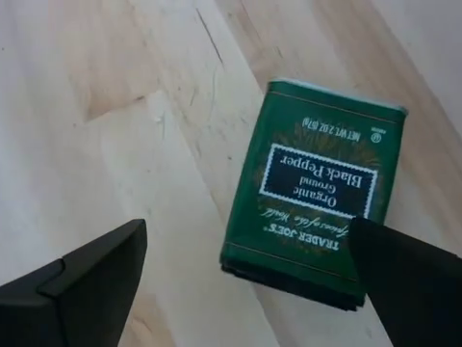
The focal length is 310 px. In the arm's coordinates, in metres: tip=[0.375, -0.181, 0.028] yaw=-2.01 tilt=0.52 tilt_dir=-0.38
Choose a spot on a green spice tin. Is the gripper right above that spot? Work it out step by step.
Green spice tin: at (320, 164)
Going straight down, the gripper lands at: (247, 230)
Offset right in the image ≈ 0.029 m
Offset up in the image ≈ 0.026 m
Image right, in the arm's axes = (cos(yaw), sin(yaw)) = (cos(-2.01), sin(-2.01)) = (-0.425, -0.905)
Image up, in the arm's axes = (-sin(yaw), cos(yaw)) = (0.905, -0.425)
Move = offset right × image right + offset up × image up = 0.029 × (-0.425, -0.905) + 0.026 × (0.905, -0.425) = (0.011, -0.037) m
Target = tip + move = (0.375, -0.181) + (0.011, -0.037) = (0.386, -0.218) m
Length of the move = √(0.011² + (-0.037)²) = 0.039 m
Lined up (within 0.02 m)? 0.039 ≥ 0.02, so no
